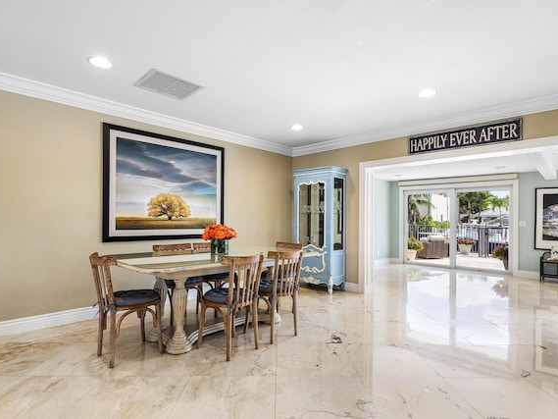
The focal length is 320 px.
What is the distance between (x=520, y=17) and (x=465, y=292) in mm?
4254

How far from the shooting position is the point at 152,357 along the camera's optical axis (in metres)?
2.77

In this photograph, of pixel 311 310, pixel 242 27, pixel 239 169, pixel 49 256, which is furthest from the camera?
pixel 239 169

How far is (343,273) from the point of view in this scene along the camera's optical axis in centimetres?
532

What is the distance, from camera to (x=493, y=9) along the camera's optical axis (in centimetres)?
203

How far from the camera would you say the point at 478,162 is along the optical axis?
5684 mm

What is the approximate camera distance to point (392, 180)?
8.45 metres

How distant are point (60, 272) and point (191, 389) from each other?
7.49ft

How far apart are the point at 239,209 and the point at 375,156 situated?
2327mm

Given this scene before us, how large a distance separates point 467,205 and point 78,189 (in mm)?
7977

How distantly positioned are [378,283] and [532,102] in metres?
3.64

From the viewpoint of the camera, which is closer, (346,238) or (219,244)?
(219,244)

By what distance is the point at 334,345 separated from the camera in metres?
3.01

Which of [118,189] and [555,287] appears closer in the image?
[118,189]

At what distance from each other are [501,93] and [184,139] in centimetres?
392

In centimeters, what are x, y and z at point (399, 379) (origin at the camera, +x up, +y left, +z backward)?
(-128, -91, -239)

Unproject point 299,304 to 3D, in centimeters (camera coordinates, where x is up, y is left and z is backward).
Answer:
(-132, -29, -442)

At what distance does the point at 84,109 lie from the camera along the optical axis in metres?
3.71

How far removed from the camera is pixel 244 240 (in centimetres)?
534

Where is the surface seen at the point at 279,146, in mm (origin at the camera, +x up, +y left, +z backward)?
(1153, -23, -5864)

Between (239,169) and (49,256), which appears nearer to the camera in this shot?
(49,256)

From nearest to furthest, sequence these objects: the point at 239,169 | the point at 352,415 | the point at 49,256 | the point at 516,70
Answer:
the point at 352,415
the point at 516,70
the point at 49,256
the point at 239,169

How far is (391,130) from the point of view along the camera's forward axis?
4693mm
